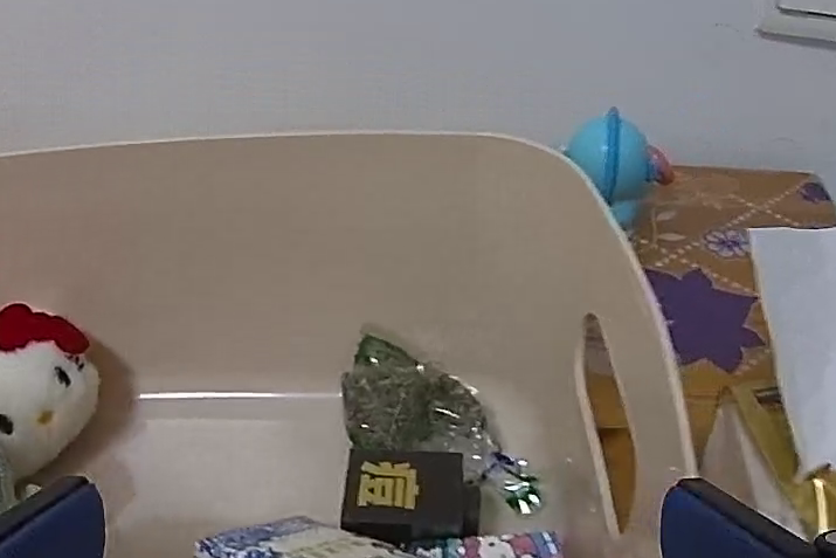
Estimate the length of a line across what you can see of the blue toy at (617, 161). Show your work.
Physical size ≈ 5.1 cm
Opposite edges: (587, 121), (647, 200)
Apparent size = √((647 − 587)² + (200 − 121)²) = 99 px
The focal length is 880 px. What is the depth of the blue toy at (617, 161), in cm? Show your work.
Distance from the camera = focal length × physical size ÷ apparent size = 880 × 5.1 ÷ 99 = 45.3 cm
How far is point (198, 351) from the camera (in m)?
0.34
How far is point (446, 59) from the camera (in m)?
0.50
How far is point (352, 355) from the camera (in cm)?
34.6
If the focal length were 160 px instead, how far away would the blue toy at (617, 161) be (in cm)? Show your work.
Distance from the camera = focal length × physical size ÷ apparent size = 160 × 5.1 ÷ 99 = 8.2 cm
